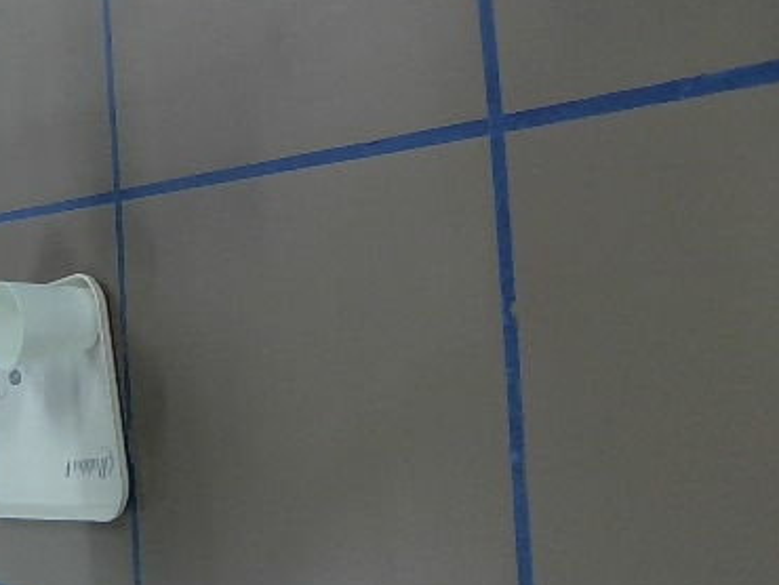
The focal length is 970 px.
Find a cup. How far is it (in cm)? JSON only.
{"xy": [32, 318], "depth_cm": 81.8}
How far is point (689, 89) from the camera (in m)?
0.459
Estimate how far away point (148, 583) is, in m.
0.825
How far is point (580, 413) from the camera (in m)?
0.507
